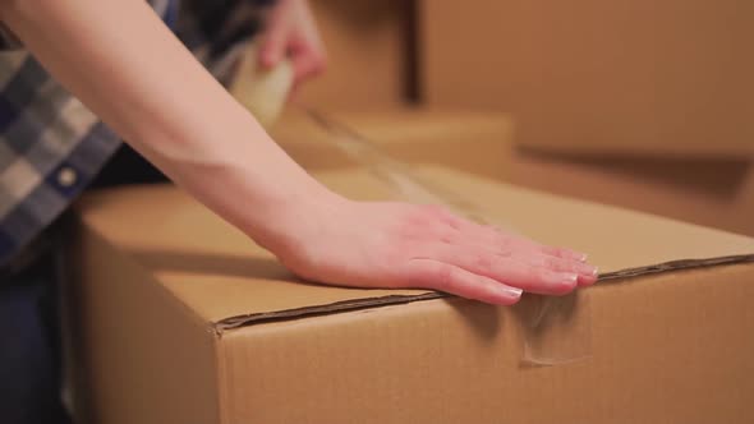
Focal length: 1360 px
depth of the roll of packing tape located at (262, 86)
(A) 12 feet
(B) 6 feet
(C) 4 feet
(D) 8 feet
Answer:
(C) 4 feet
